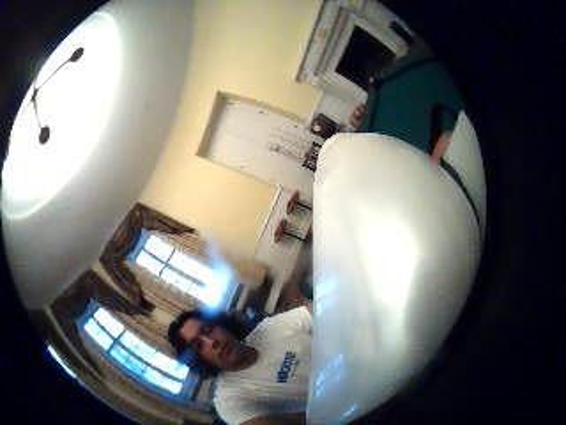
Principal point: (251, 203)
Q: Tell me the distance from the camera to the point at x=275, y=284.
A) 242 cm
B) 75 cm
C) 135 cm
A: A
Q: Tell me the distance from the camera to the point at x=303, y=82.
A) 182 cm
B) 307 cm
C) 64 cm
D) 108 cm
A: A
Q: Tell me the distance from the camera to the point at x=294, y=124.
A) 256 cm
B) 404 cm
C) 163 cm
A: A
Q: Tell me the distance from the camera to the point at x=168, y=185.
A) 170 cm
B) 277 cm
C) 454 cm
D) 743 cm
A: B
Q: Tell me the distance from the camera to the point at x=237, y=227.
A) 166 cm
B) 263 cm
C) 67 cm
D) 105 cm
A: B
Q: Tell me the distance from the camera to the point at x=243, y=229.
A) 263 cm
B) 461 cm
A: A
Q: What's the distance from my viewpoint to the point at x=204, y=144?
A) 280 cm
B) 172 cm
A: A
